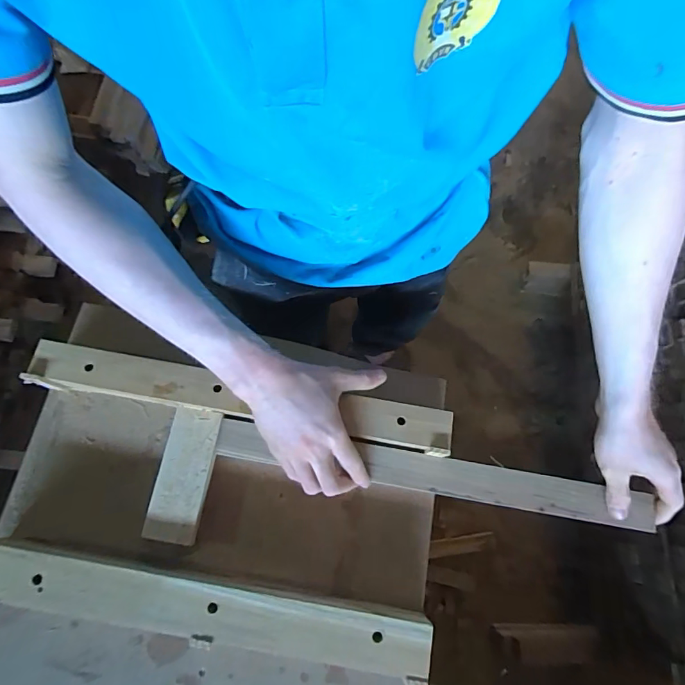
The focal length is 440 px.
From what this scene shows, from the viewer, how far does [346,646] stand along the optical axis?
40.6 cm

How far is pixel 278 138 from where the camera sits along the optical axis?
10.79 inches

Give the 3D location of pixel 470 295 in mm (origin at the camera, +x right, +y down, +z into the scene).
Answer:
(428, -158, 1456)

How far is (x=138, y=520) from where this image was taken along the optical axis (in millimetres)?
463

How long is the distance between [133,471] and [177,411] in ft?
0.279

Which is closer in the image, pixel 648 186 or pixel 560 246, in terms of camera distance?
pixel 648 186

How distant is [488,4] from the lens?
0.673 ft

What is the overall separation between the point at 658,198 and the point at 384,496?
369 millimetres

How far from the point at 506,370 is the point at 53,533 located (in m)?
1.263

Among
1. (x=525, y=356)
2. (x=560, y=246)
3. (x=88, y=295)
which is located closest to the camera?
(x=88, y=295)

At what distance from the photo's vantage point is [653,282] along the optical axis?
36.0cm

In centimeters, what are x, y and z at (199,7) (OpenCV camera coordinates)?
(-6.3, -14.9, 19.3)

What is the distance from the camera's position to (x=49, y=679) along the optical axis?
0.416 metres

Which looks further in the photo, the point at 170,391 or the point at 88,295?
the point at 88,295

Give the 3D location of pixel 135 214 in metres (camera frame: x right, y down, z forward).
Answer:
(-0.169, -0.104, 0.355)

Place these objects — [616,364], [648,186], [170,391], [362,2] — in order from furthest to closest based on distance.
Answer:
[170,391] → [616,364] → [648,186] → [362,2]

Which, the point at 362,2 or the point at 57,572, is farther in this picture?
the point at 57,572

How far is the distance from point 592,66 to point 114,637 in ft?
2.064

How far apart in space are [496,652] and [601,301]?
1.083 m

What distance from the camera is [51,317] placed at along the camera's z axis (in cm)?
94.3

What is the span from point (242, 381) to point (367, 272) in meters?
0.182

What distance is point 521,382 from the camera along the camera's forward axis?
1.389 metres

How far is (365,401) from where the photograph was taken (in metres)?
0.467
